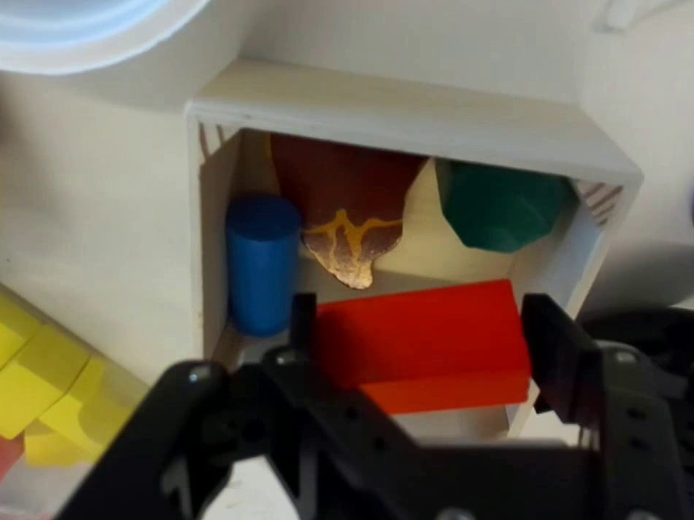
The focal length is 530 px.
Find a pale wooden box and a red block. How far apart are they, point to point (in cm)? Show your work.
Pale wooden box: at (410, 120), depth: about 16.3 cm
Red block: at (424, 363), depth: about 14.8 cm
Difference across the image: about 7.2 cm
Depth difference = 16.3 - 14.8 = 1.5 cm
Total distance = sqrt(difference across the image^2 + depth difference^2) = sqrt(7.2^2 + 1.5^2) = 7.4 cm
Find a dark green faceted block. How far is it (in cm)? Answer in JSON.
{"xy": [501, 207], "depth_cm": 18.0}
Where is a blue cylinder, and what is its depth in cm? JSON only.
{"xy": [264, 271], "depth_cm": 20.4}
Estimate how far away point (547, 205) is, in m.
0.18
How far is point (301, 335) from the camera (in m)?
0.13
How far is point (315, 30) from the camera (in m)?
0.19
